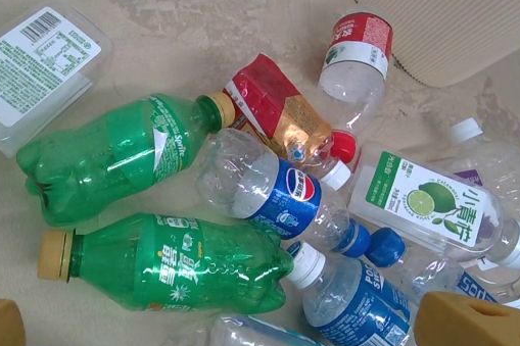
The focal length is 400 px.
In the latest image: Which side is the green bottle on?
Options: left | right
left
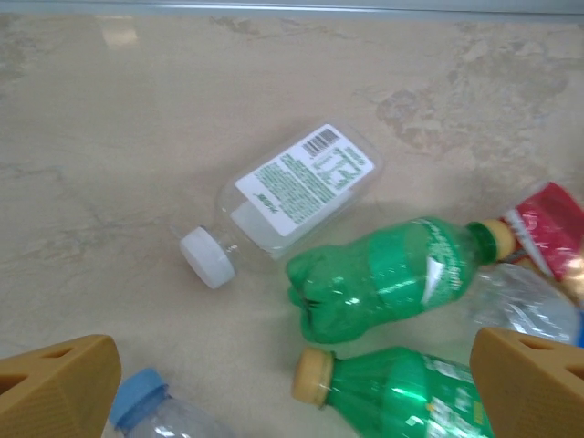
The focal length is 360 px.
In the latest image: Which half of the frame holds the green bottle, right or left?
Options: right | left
right
